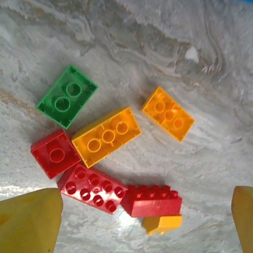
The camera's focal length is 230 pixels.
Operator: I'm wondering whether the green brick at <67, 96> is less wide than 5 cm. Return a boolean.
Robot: true
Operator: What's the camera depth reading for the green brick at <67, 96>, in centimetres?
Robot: about 20.2 cm
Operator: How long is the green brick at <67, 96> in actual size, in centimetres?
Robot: about 4.7 cm
